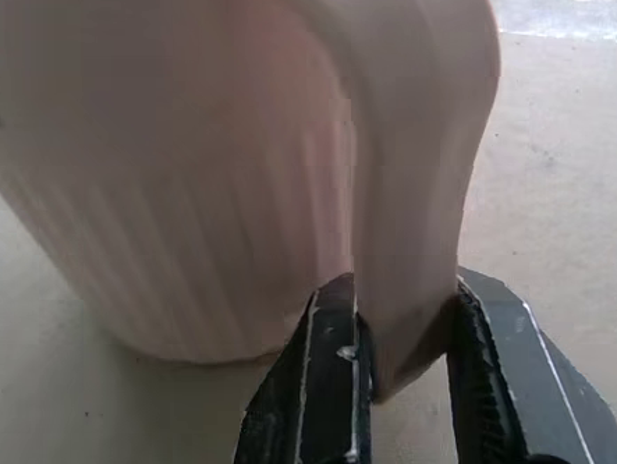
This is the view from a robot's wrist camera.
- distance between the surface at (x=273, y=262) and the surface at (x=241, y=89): 3 centimeters
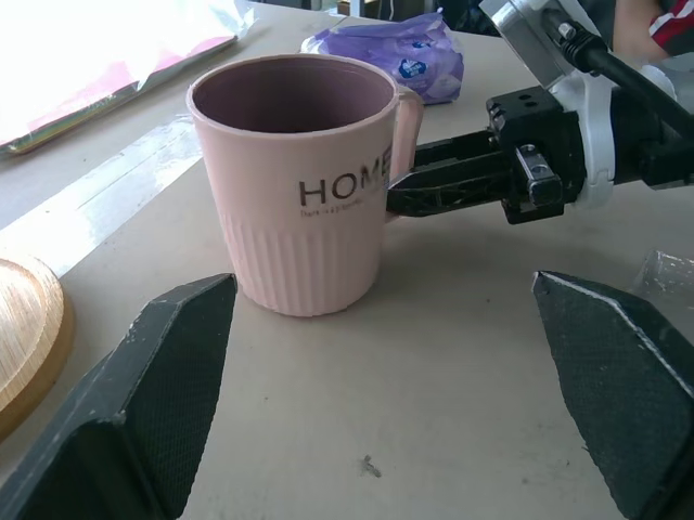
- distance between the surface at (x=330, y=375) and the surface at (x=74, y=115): 31 centimeters
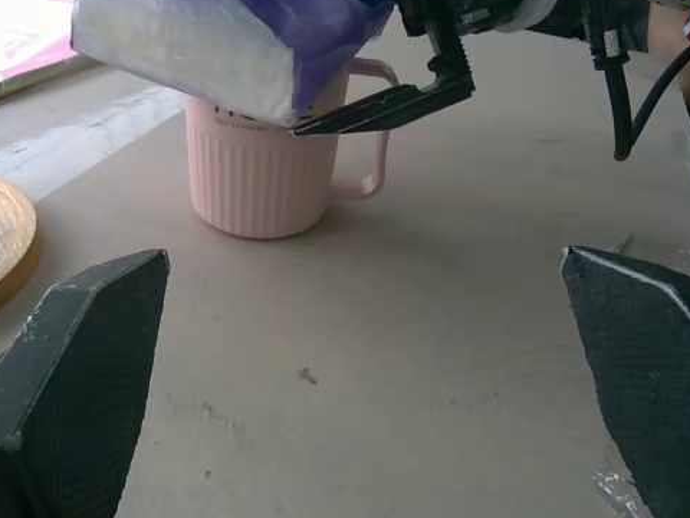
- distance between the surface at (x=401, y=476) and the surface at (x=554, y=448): 6 centimeters
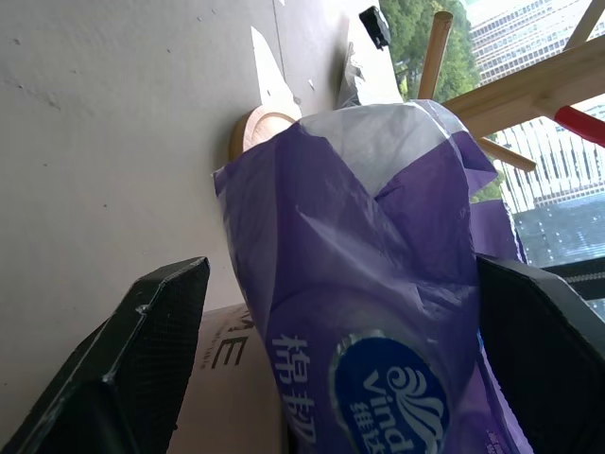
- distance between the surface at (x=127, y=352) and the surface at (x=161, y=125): 15 centimeters
